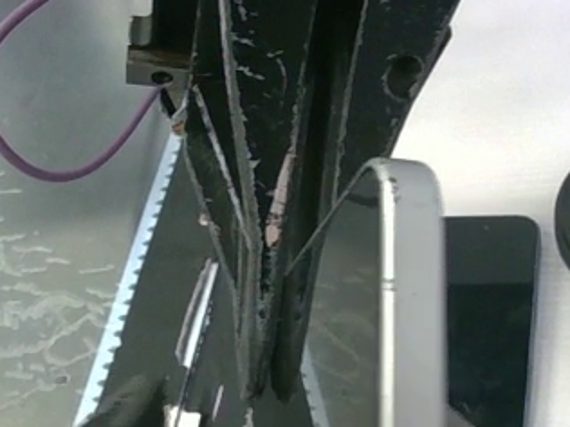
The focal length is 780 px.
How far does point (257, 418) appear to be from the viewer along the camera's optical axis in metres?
0.181

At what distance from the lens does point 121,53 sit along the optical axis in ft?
2.100

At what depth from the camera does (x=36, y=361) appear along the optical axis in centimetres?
47.9

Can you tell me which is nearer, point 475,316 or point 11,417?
point 475,316

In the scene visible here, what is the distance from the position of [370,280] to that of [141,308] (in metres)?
0.391

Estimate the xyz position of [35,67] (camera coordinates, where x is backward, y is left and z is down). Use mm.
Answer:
(-669, 209, -121)

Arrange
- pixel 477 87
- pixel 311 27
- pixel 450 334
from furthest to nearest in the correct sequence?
pixel 477 87, pixel 450 334, pixel 311 27

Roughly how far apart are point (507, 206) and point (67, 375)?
0.910 ft

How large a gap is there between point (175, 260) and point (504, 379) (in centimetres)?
21.7

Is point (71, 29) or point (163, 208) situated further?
point (71, 29)

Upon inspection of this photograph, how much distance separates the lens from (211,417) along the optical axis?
0.418m

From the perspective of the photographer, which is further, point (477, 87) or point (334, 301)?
point (477, 87)

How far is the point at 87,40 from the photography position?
26.21 inches

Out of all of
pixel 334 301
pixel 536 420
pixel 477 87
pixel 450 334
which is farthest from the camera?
pixel 477 87

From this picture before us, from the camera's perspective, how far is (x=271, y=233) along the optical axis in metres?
0.172

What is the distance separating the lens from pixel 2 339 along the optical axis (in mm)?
498

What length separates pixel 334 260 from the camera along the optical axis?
0.119 m

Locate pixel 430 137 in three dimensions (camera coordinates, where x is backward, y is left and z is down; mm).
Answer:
(-487, -89, -45)

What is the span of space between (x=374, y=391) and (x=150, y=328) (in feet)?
1.259

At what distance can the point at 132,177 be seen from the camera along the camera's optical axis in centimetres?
54.9

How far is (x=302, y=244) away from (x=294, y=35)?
4.5 cm

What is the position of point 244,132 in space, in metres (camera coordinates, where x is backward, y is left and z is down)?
(-0.166, 0.008, -0.017)

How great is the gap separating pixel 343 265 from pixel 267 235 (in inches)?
2.32
